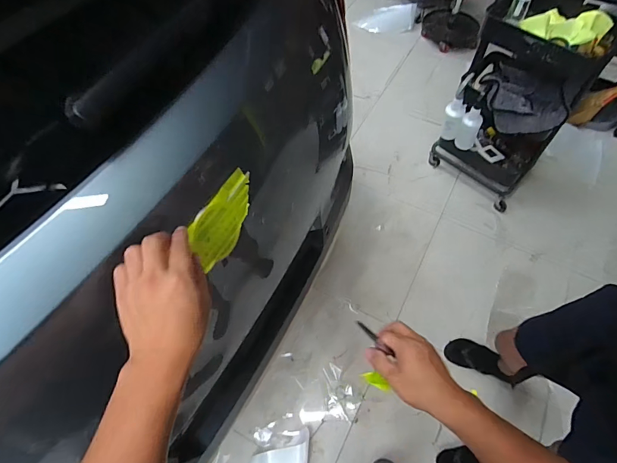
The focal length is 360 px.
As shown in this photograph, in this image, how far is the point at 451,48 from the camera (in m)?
2.106

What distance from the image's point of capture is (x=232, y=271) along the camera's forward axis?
2.798 feet

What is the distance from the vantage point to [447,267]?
1.497 m

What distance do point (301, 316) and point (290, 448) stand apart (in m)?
0.434

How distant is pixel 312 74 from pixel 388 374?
0.701 meters

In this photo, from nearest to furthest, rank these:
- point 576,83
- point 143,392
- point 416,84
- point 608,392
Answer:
point 143,392
point 608,392
point 576,83
point 416,84

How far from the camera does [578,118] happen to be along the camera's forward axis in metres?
2.013

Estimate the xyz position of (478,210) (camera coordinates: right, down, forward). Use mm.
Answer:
(805, -100, 1685)

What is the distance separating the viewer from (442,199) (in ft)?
5.788

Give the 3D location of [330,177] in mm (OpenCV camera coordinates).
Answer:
(58, -141, 938)

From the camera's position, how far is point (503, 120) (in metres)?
1.376

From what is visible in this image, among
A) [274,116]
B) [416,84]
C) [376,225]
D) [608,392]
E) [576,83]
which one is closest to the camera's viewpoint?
[608,392]

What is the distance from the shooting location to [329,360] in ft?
4.378

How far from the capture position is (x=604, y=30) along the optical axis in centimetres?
119.0

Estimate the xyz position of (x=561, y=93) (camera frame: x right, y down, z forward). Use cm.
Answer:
(87.7, -47.9, 121.8)

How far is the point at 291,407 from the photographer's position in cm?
127.4

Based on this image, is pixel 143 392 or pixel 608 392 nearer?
pixel 143 392

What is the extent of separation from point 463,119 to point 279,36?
971 millimetres

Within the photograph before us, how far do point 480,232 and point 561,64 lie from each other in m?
0.705

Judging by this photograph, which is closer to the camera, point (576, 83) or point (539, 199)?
point (576, 83)

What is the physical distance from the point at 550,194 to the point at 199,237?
5.591 ft

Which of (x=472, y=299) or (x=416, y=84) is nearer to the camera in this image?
(x=472, y=299)

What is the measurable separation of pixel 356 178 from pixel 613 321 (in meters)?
1.185
